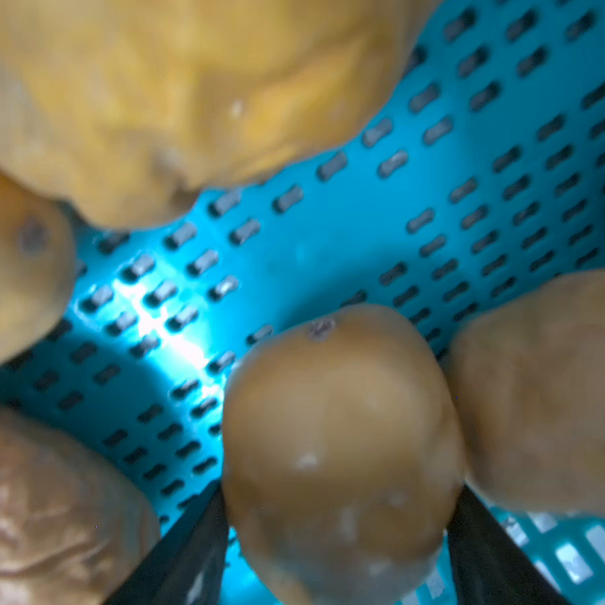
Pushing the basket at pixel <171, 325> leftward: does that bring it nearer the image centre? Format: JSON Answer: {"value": "no"}
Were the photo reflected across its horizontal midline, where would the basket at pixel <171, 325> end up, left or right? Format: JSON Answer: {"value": "left"}
